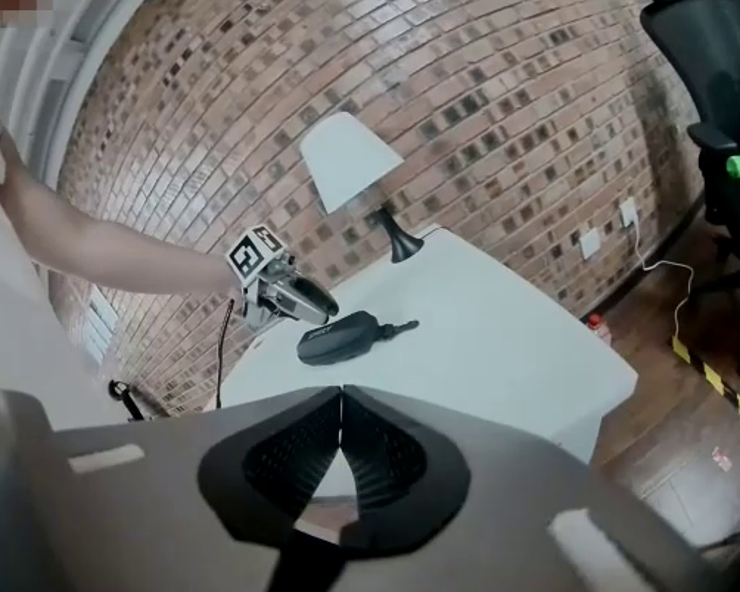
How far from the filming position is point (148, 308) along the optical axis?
0.844 m

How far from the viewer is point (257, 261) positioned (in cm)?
30.2

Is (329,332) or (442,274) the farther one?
(442,274)

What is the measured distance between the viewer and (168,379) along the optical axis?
109.2 centimetres

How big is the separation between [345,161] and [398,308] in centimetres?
31.4

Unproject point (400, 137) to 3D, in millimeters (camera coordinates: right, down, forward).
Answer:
(95, -437, 533)

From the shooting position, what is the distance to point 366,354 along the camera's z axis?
0.333m

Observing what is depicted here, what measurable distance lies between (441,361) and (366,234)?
506mm

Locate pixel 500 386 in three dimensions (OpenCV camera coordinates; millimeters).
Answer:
(111, 77, 171)

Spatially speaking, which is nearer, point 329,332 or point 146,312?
point 329,332

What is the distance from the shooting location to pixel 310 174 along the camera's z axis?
1.913 ft

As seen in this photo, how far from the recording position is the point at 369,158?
39.9 centimetres

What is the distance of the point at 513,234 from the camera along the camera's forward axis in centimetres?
64.1

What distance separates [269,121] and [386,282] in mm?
594

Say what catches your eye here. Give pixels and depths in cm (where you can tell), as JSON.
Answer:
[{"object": "brick wall", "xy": [487, 65]}, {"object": "black office chair", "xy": [731, 94]}, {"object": "case", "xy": [342, 339], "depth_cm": 31.6}]

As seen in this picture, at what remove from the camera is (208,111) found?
1.554 feet

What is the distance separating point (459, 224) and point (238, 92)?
0.815 m

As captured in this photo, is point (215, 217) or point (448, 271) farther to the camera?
point (215, 217)
